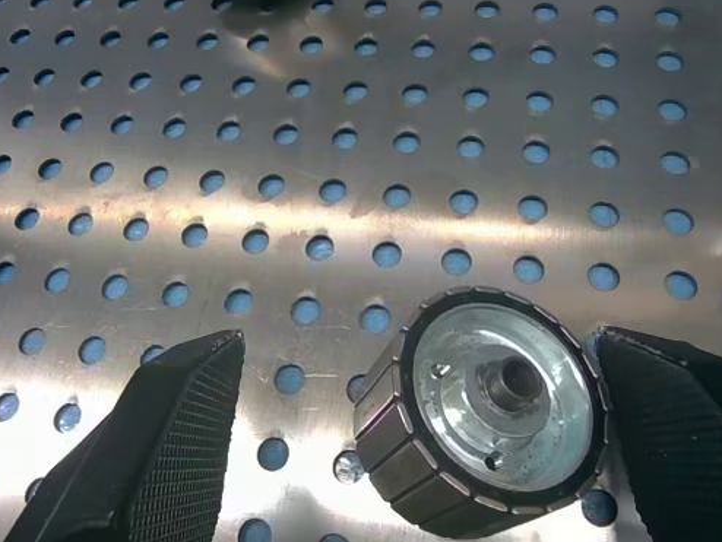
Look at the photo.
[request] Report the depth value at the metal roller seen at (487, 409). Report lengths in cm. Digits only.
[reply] 9
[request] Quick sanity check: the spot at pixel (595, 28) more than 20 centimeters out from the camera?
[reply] No
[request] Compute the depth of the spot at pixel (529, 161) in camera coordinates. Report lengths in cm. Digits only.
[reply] 15
